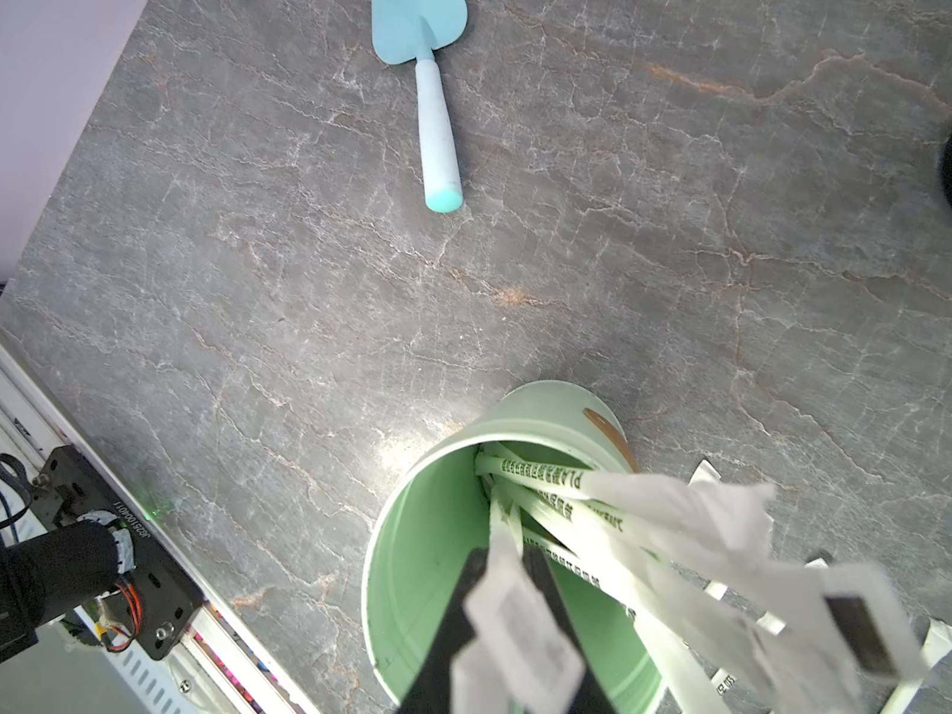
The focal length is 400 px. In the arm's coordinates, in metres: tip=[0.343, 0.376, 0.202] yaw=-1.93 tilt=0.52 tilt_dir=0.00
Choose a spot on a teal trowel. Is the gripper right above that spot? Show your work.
Teal trowel: at (412, 25)
Spot straight below the gripper: (555, 431)
Error right in the image ≈ -0.103 m
Error up in the image ≈ 0.270 m
Image right, in the arm's axes = (cos(yaw), sin(yaw)) = (cos(-1.93), sin(-1.93)) = (-0.352, -0.936)
Image up, in the arm's axes = (-sin(yaw), cos(yaw)) = (0.936, -0.352)
Move = error right · image right + error up · image up = -0.103 · (-0.352, -0.936) + 0.270 · (0.936, -0.352) = (0.289, 0.001) m
Target = tip + move = (0.343, 0.376) + (0.289, 0.001) = (0.632, 0.377) m
Distance to move = √(0.289² + 0.001²) = 0.289 m
Lined up (within 0.02 m)? 0.289 ≥ 0.02, so no
